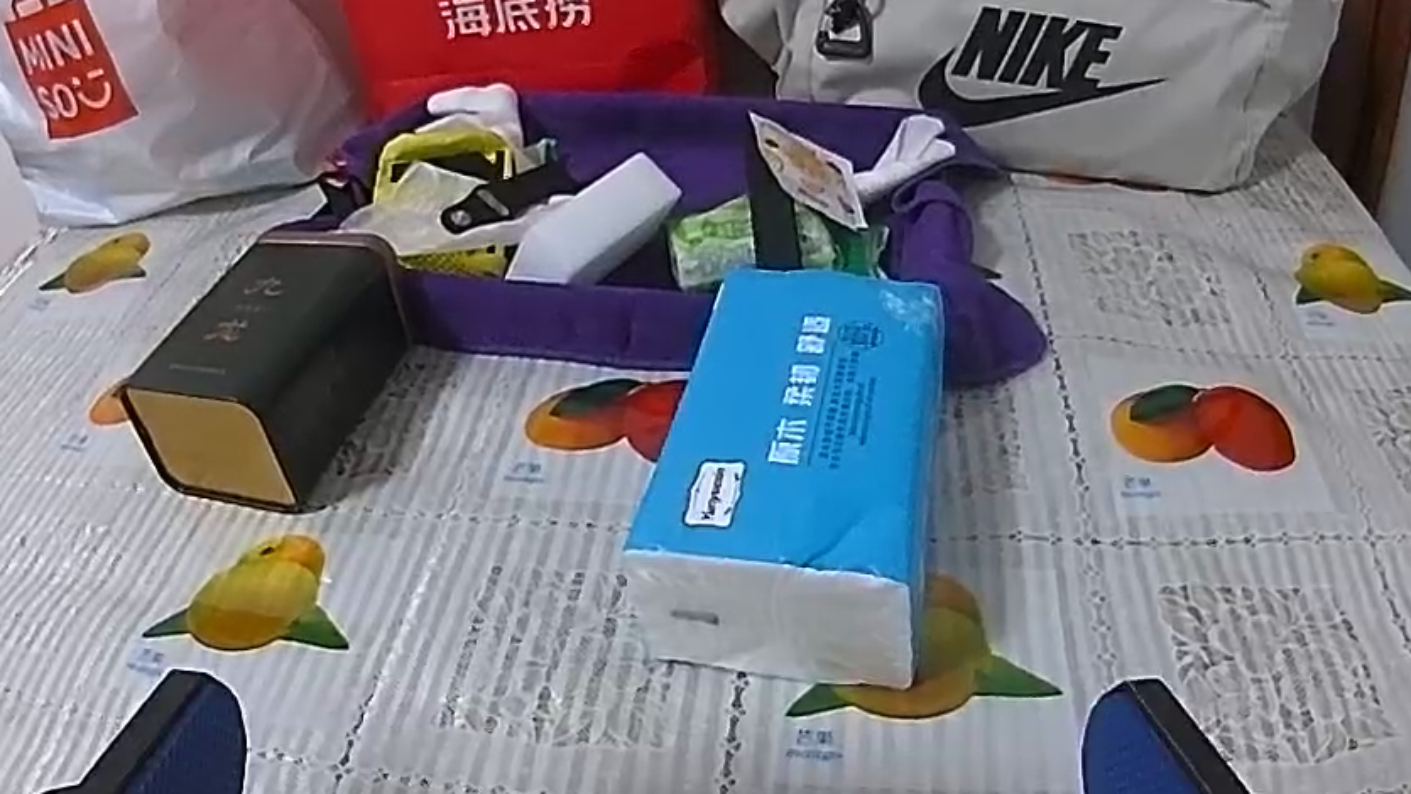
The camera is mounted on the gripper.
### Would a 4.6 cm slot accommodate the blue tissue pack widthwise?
No.

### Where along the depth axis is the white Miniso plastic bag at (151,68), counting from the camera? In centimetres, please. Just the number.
55

